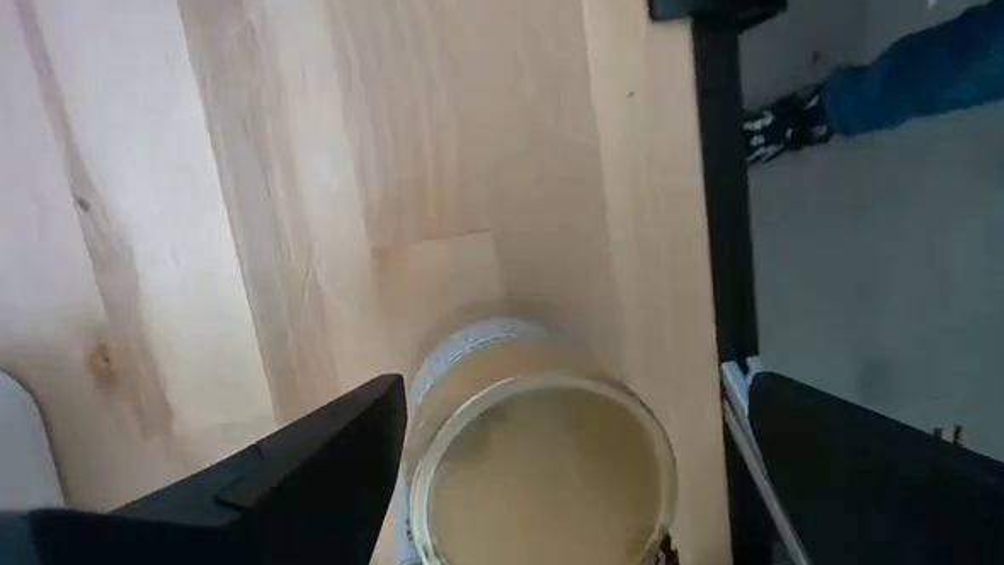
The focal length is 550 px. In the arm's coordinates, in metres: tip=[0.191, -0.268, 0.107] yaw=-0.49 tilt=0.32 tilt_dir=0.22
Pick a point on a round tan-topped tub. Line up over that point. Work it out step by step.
Round tan-topped tub: at (545, 468)
Spot straight below the gripper: (571, 402)
Offset right in the picture ≈ -0.005 m
Offset up in the picture ≈ -0.013 m
Picture right, in the arm's axes = (cos(yaw), sin(yaw)) = (cos(-0.49), sin(-0.49)) = (0.882, -0.471)
Picture up, in the arm's axes = (-sin(yaw), cos(yaw)) = (0.471, 0.882)
Move = offset right * picture right + offset up * picture up = -0.005 * (0.882, -0.471) + (-0.013) * (0.471, 0.882) = (-0.011, -0.009) m
Goal = tip + move = (0.191, -0.268) + (-0.011, -0.009) = (0.180, -0.277) m
Length of the move = sqrt((-0.011)^2 + (-0.009)^2) = 0.014 m
Lined up before moving (within 0.02 m)? 0.014 < 0.02, so yes
